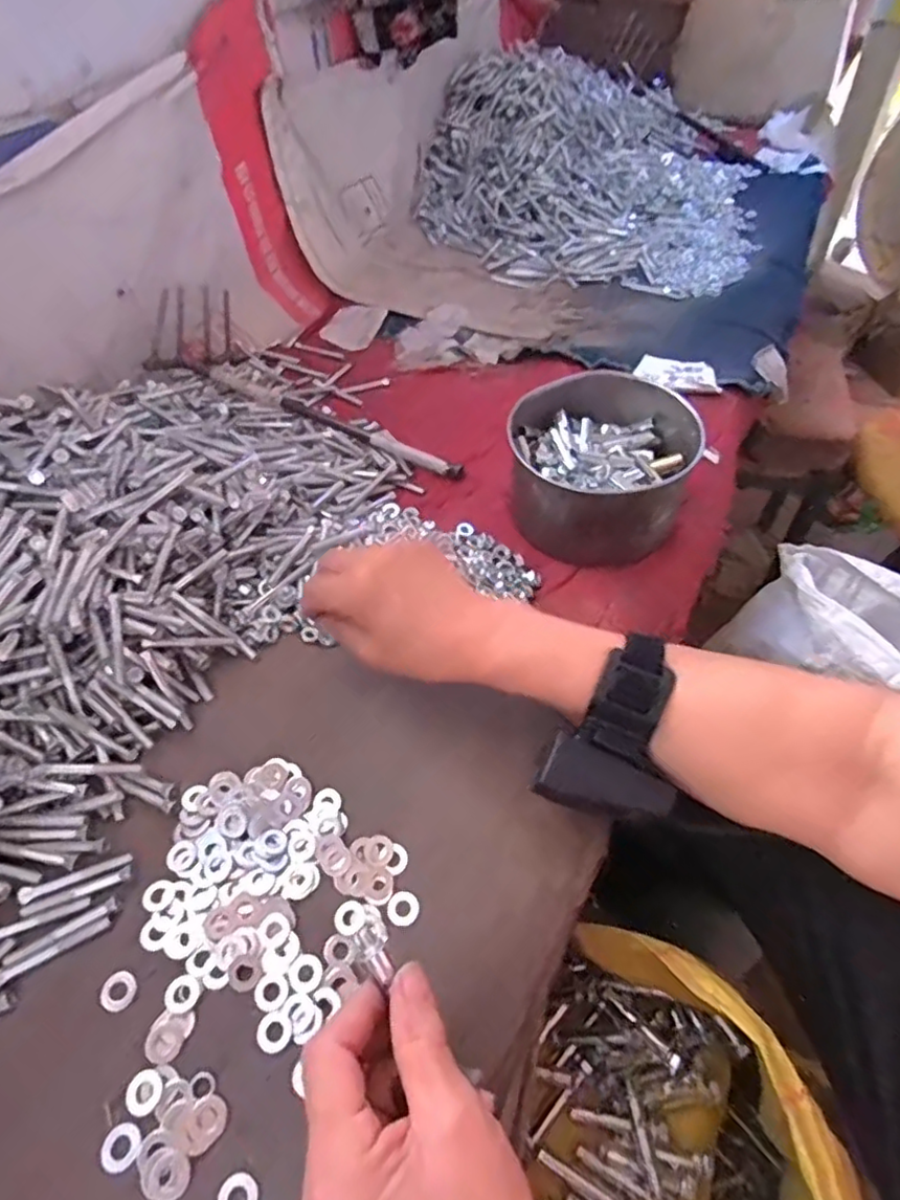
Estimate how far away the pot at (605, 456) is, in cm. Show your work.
Endpoints: (508, 440), (706, 440)
Actual size ~ 15.5 cm
Size in pixels = 706 - 508 = 198 px
Focal length ~ 650 px
Depth = focal length * actual size / size in pixels = 650 * 15.5 / 198 = 50.9 cm
